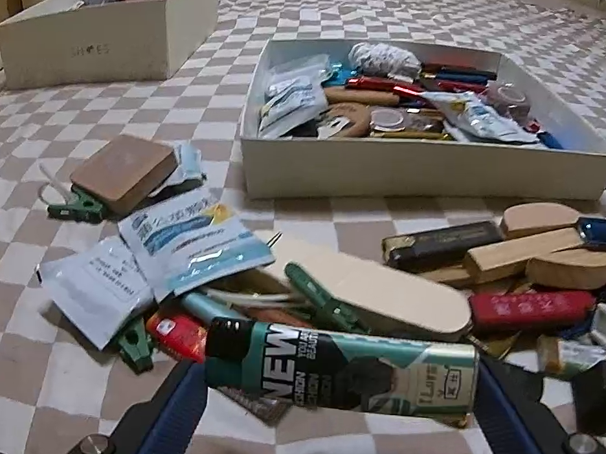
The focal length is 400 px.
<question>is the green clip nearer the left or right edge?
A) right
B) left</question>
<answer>B) left</answer>
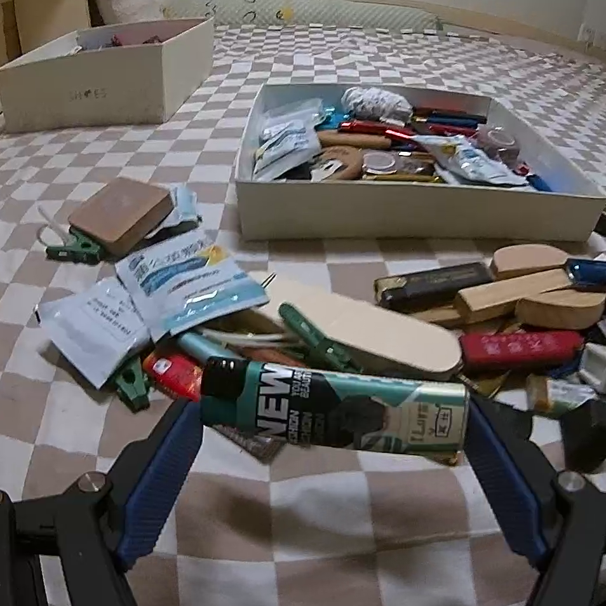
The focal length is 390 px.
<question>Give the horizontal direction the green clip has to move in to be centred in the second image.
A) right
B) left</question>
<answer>A) right</answer>
